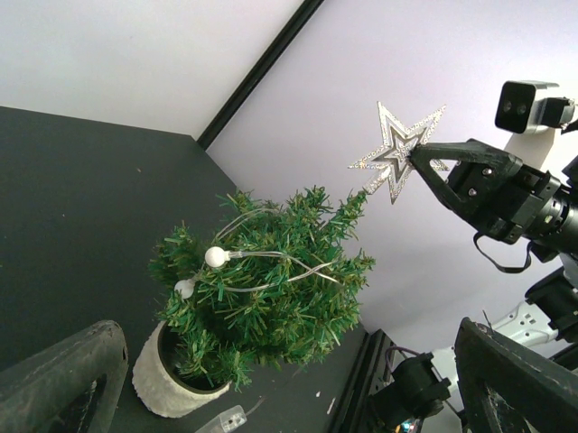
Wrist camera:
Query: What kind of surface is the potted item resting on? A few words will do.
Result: A dark, nearly black tabletop
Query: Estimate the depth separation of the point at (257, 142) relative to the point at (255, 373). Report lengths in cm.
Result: 49.4 centimetres.
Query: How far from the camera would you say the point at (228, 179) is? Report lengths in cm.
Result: 95.8 centimetres.
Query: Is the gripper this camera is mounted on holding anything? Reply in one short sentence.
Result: No, the dark fingers at the bottom corners of the photo are apart with nothing gripped between them.
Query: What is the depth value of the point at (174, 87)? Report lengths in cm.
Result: 80.8 centimetres.
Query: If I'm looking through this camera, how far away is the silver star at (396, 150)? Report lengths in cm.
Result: 30.1 centimetres.
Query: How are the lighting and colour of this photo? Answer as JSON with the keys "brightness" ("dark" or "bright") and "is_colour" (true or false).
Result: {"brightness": "bright", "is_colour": true}
